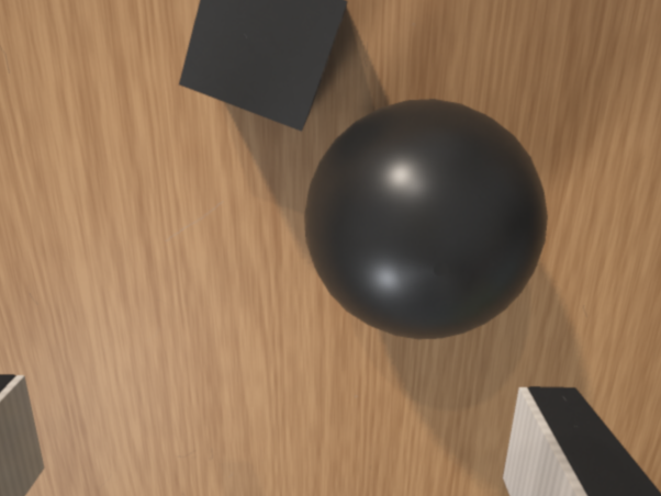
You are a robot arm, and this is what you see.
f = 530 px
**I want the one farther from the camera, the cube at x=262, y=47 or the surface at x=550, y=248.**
The surface at x=550, y=248.

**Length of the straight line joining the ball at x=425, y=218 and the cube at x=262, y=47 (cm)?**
5 centimeters.

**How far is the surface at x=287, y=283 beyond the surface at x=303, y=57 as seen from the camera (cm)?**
5 centimeters.

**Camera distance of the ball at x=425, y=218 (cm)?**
10 centimeters.

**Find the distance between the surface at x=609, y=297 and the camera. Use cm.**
17 centimeters.

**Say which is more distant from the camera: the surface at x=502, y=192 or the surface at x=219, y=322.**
The surface at x=219, y=322.

